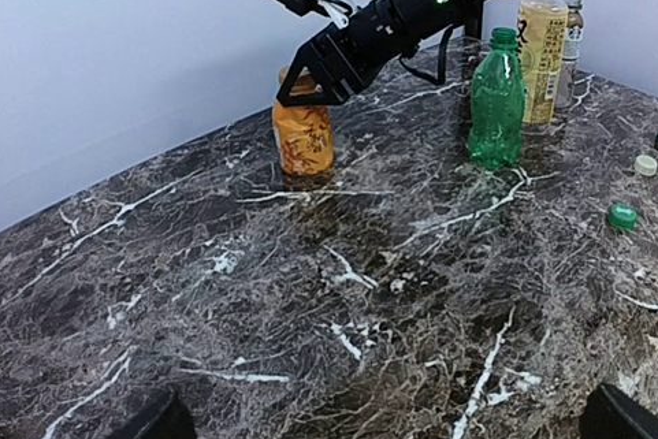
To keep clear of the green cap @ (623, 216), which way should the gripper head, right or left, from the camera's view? Left.
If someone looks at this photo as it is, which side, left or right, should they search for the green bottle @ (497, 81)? Right.
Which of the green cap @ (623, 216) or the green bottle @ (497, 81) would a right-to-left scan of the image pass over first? The green cap.
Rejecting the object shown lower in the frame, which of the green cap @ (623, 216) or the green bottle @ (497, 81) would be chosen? The green bottle.
